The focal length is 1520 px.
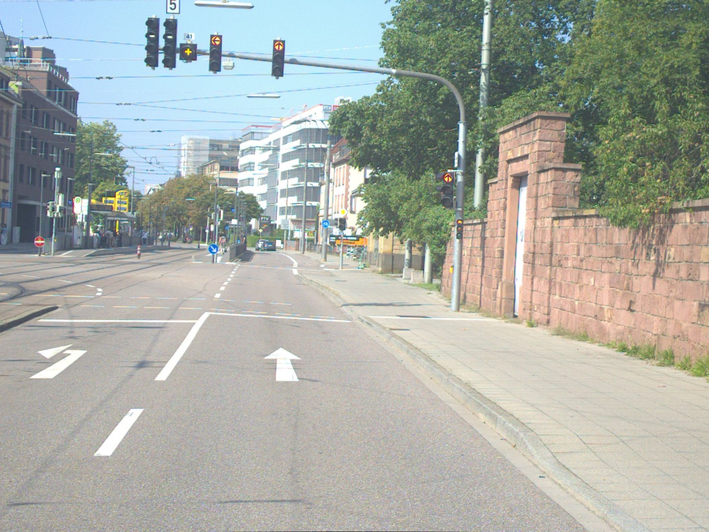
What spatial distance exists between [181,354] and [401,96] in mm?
26509

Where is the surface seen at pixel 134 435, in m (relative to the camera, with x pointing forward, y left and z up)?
(11.90, 1.72, -1.32)

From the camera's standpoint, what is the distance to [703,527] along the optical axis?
8149 mm

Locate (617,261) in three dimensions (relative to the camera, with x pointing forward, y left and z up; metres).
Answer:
(22.14, -3.83, 0.06)

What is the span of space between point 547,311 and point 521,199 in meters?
4.39

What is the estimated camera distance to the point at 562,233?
86.4 ft

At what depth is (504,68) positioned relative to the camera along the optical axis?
43.9 meters

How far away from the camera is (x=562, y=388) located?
15.1 m

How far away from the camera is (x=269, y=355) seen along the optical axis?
20.1 meters

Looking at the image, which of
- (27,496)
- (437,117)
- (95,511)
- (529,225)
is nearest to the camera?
(95,511)

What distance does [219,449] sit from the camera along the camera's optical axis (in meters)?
11.2

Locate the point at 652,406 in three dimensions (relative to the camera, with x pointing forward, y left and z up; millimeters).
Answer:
(13699, -2684, -1253)

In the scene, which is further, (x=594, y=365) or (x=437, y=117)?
(x=437, y=117)

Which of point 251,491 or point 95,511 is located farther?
point 251,491

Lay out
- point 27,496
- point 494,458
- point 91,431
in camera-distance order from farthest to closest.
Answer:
point 91,431
point 494,458
point 27,496

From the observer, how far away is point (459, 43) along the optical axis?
4329 cm

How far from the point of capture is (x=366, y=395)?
15250mm

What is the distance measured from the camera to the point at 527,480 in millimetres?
9902

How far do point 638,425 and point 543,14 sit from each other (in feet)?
104

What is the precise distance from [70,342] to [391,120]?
80.5 ft

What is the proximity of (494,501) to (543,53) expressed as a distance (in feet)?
114

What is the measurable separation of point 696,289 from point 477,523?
1017 centimetres

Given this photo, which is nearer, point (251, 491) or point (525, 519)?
point (525, 519)
